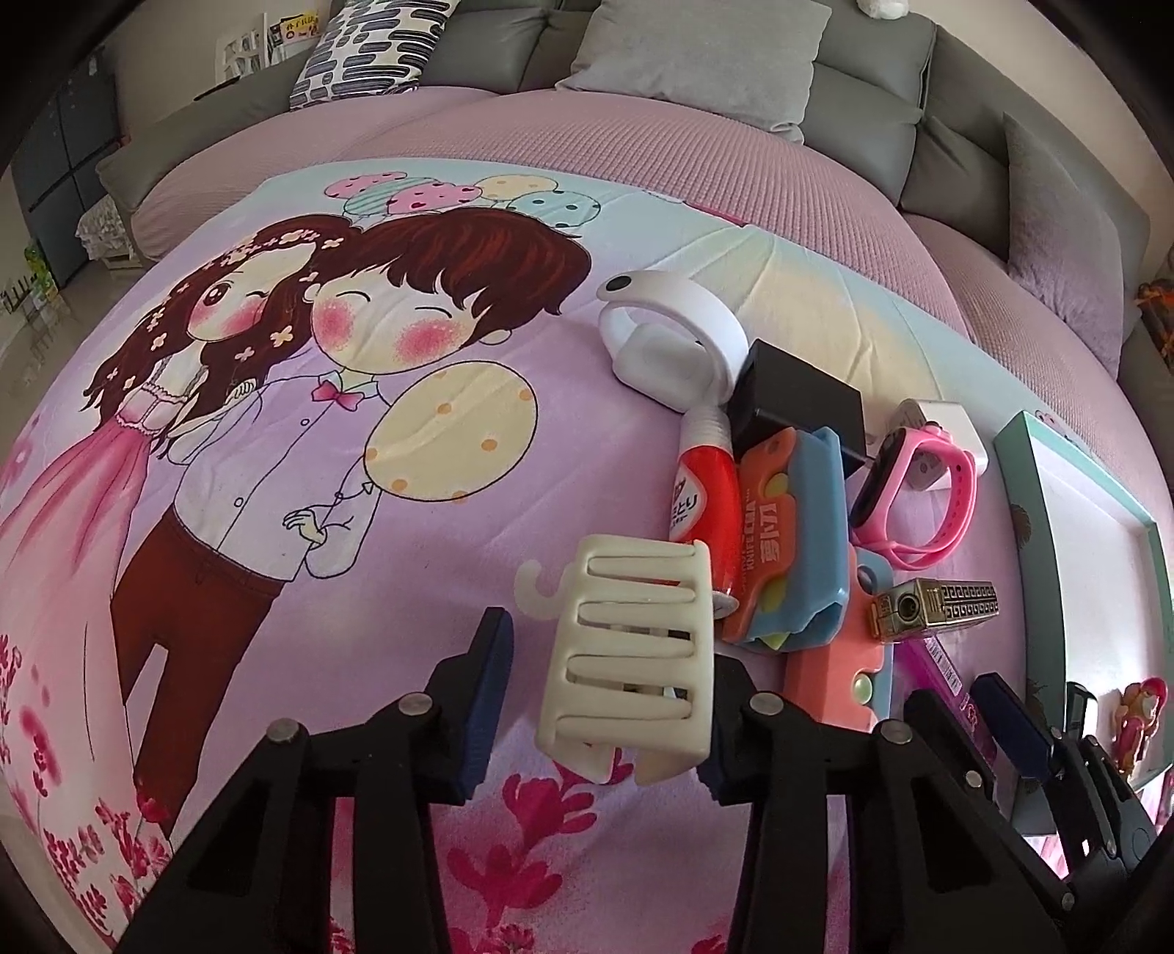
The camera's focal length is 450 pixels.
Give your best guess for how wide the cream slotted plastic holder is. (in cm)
3.2 cm
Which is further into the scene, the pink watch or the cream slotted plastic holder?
The pink watch
